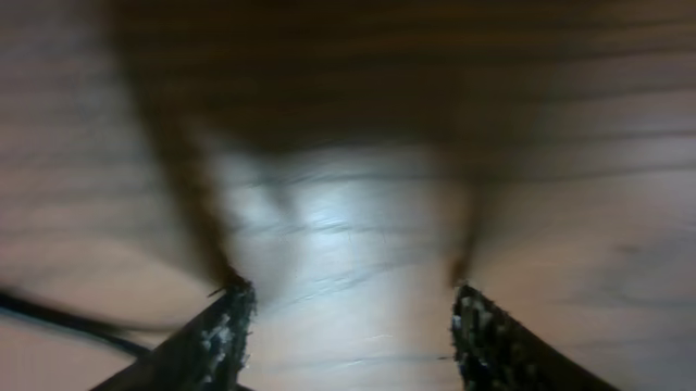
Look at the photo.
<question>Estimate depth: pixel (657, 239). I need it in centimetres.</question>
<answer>I'd say 9.5 centimetres.</answer>
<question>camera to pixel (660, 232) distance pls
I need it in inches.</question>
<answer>I'd estimate 3.7 inches.</answer>
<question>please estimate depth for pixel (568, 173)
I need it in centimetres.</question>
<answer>Close to 7.8 centimetres.</answer>
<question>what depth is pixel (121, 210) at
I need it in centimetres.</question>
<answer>That's 7.4 centimetres.</answer>
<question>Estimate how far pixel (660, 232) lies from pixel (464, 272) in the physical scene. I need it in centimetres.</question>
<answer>I get 5.3 centimetres.</answer>
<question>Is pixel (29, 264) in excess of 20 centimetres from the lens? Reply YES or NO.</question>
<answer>NO</answer>
